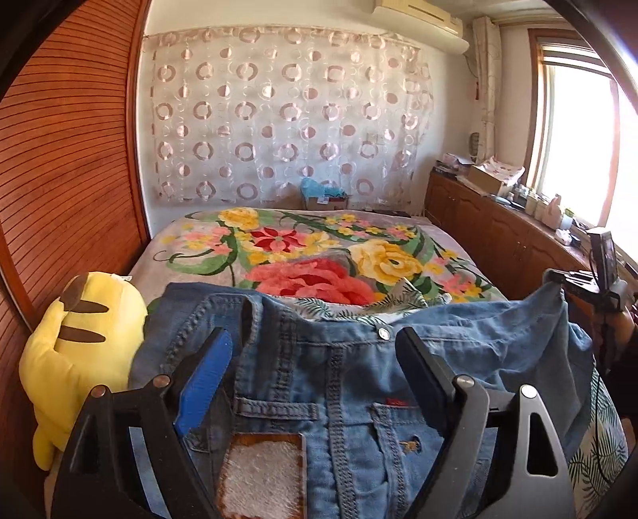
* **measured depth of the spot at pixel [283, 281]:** 76 cm
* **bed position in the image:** [278, 239]
